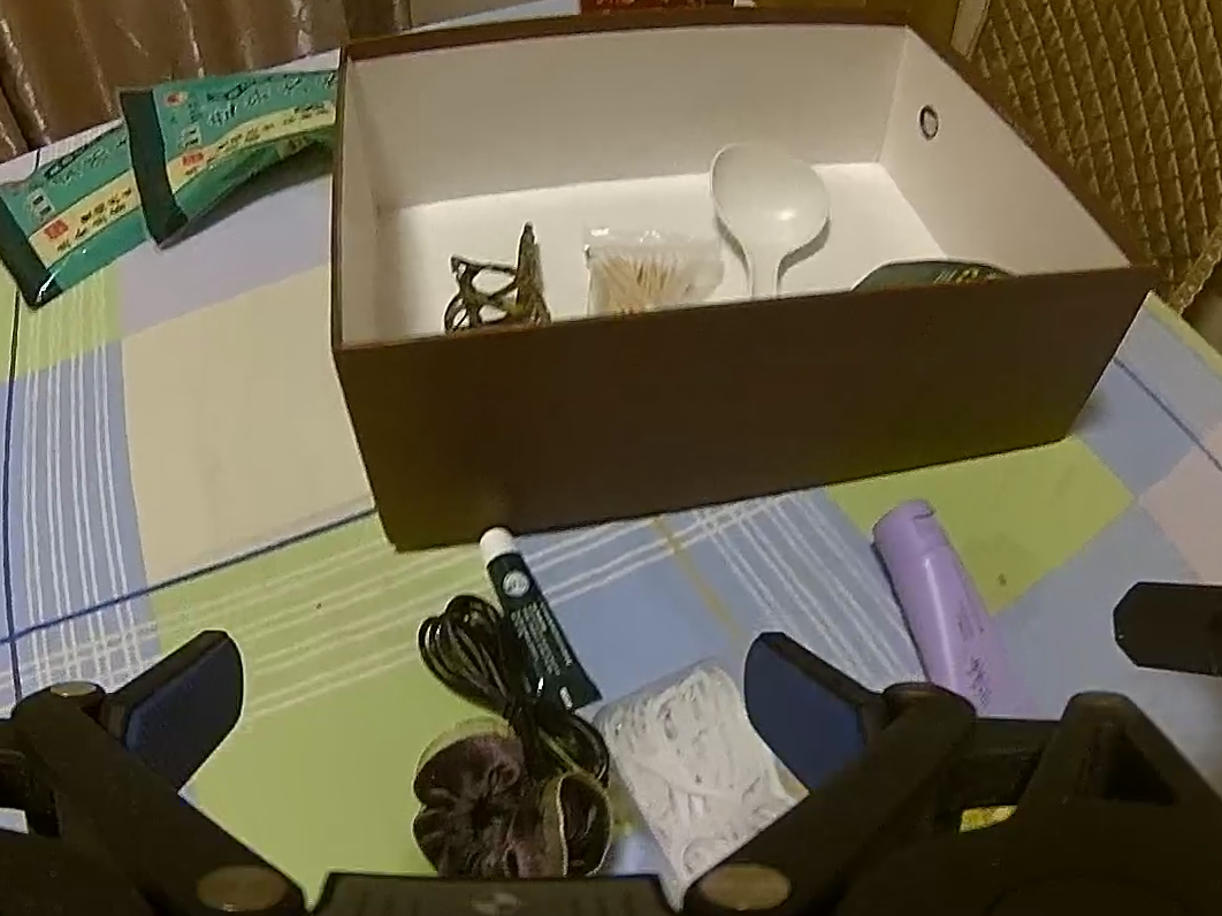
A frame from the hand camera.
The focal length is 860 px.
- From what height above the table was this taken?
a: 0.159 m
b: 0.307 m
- b
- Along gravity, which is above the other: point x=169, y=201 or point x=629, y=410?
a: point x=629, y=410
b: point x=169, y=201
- a
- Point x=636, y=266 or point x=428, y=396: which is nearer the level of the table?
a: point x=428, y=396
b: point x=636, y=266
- b
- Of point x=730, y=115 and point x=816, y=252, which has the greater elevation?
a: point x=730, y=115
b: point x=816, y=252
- a
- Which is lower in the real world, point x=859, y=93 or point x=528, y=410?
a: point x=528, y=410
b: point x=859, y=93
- b
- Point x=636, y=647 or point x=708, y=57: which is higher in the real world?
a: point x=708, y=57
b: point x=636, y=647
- a
